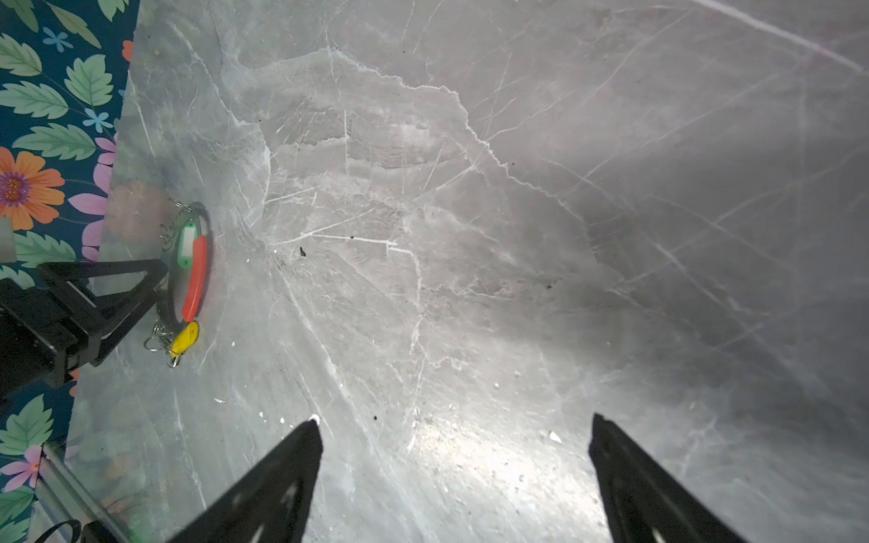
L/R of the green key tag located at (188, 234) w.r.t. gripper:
Left
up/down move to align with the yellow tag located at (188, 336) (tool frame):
0.119 m down
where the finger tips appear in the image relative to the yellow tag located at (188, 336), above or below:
Below
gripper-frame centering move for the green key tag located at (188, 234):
0.292 m to the left and 0.039 m down
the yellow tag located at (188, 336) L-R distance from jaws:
0.273 m to the left
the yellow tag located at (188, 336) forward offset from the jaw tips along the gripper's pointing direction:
0.190 m
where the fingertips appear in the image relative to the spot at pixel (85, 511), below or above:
Above
